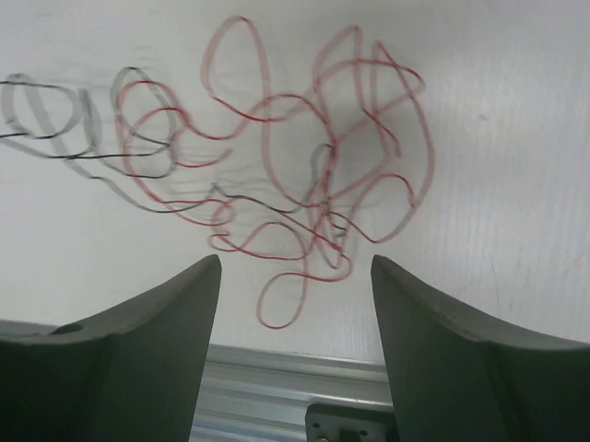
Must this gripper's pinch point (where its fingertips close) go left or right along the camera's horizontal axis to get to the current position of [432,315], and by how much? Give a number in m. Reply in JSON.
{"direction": "right", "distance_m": 0.034}

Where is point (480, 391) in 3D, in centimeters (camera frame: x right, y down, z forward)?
(3.2, 2.9, 6.2)

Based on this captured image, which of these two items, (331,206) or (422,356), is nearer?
(422,356)

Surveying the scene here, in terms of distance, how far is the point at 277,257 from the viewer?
10.50 inches

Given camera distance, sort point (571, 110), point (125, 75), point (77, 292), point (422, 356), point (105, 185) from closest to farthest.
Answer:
point (422, 356) → point (571, 110) → point (125, 75) → point (105, 185) → point (77, 292)

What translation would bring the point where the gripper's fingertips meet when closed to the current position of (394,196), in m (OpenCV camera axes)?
(0.064, -0.036, 0.080)

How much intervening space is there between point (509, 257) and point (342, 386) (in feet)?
0.546

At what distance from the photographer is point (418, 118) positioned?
210 mm

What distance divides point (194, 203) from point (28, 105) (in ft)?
0.504

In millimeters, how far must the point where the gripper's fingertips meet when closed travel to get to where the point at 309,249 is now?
109

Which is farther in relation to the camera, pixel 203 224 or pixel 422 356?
pixel 203 224

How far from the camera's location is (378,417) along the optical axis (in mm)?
293

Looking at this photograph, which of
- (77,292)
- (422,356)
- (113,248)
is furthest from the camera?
(77,292)

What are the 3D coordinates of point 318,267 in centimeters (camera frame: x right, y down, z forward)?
(1.6, 3.0, 26.1)

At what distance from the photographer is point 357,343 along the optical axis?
0.906 ft

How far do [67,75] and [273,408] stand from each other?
31.8cm

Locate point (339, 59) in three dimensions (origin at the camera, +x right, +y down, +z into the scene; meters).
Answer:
(0.026, -0.098, 0.210)

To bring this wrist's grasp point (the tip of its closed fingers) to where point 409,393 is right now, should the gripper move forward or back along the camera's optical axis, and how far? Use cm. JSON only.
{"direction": "back", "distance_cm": 4.9}

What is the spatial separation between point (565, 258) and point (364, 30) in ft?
0.594

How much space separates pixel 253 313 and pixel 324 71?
0.617 ft

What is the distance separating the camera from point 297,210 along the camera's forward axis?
9.82 inches

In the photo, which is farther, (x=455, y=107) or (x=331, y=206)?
(x=331, y=206)

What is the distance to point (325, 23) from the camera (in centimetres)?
20.6

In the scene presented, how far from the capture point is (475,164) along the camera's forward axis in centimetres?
21.1

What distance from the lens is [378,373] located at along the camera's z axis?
0.928 ft

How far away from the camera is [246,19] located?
21.6cm

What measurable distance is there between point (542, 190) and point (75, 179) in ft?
1.095
